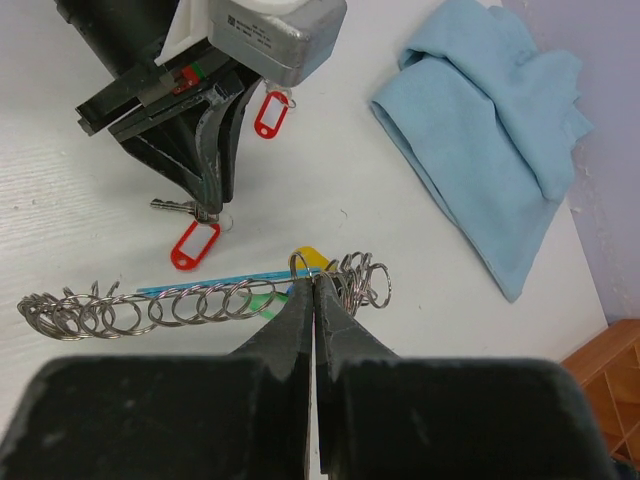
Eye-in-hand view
- Determine the physical width of the red tag at pixel 196,242. Use a full sentence.
- A grasp on the red tag at pixel 196,242 requires a jaw opening of about 22 mm.
- From the red tag at pixel 196,242, how far is the key at pixel 165,205? Use a full sentence.
- The vector from the red tag at pixel 196,242 to the key at pixel 165,205 has a length of 36 mm.
- Along its longest axis, how long is the red tag at pixel 196,242? Use a full sentence.
- The longest side of the red tag at pixel 196,242 is approximately 40 mm.
